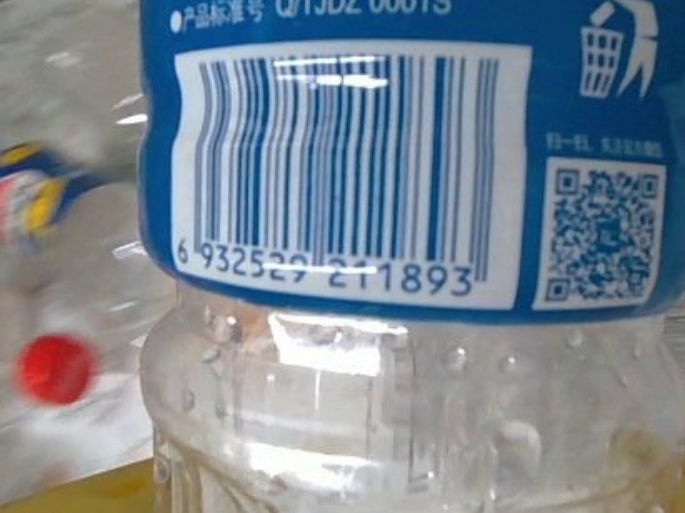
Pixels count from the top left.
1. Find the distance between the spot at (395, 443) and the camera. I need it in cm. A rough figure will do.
6 cm
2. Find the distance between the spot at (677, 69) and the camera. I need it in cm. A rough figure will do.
6 cm
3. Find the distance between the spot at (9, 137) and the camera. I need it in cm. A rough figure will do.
44 cm
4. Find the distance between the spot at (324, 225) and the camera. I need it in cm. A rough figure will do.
6 cm
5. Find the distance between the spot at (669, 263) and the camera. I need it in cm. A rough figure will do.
7 cm
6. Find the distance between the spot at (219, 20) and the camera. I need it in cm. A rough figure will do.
6 cm
